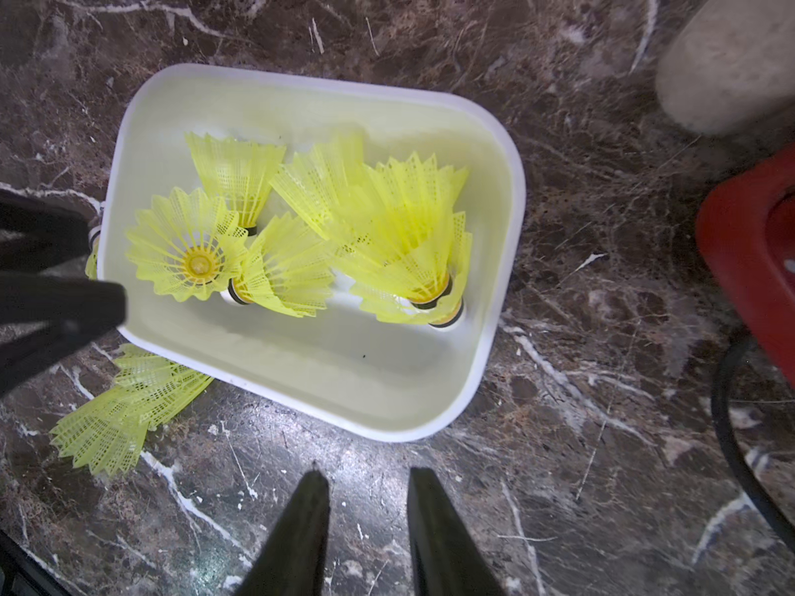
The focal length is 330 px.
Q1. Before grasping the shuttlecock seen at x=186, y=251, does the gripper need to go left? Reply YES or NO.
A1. YES.

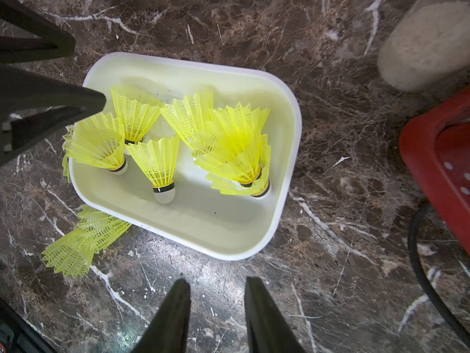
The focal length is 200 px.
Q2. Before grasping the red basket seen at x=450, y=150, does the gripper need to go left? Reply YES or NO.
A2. NO.

